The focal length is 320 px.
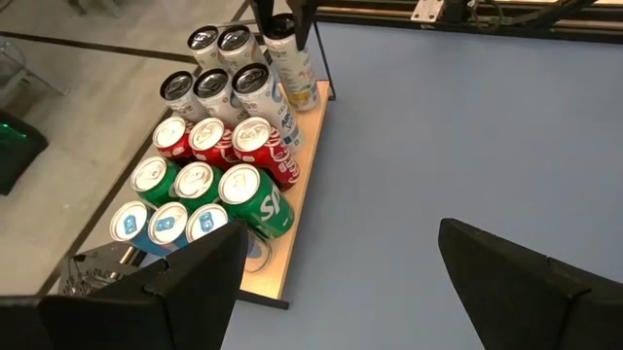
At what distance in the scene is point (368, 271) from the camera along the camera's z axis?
0.461 m

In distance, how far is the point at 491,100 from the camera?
1.764 feet

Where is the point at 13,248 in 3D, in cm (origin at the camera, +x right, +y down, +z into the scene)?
(-172.6, 40.8, 178.8)

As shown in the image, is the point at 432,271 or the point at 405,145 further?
the point at 405,145

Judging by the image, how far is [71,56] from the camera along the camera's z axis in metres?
2.549

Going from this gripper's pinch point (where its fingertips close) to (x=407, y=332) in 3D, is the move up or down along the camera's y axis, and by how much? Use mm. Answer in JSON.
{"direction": "down", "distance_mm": 186}

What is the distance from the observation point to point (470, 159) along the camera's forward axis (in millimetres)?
498

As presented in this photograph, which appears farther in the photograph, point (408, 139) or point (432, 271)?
point (408, 139)

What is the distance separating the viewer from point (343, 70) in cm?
65.5

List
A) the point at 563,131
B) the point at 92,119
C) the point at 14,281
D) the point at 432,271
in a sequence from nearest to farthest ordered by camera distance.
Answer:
the point at 432,271 → the point at 563,131 → the point at 14,281 → the point at 92,119

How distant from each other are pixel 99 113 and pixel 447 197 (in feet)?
7.808

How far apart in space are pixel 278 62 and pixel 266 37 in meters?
0.041

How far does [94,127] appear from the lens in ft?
6.778

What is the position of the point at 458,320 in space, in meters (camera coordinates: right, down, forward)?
(0.186, 0.184, 0.402)

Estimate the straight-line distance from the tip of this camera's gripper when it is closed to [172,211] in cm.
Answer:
31.9

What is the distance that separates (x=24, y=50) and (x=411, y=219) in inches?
150.97

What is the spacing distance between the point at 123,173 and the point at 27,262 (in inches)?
26.91

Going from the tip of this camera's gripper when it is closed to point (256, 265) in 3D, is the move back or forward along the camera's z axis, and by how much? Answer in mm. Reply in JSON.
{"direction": "forward", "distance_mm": 320}

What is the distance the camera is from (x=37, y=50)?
276.3 cm

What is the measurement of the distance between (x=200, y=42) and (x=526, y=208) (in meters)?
0.540

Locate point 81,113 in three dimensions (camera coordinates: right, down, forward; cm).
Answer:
(-163.0, -44.9, 218.0)

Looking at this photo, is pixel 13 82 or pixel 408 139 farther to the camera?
pixel 13 82

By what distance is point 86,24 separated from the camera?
107.40 inches

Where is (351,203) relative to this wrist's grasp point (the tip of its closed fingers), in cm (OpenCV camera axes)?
(5.1, 2.4, 40.6)

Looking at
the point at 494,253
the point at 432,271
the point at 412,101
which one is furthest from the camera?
the point at 412,101

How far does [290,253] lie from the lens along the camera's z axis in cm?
46.8

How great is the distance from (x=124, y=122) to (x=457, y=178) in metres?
2.118
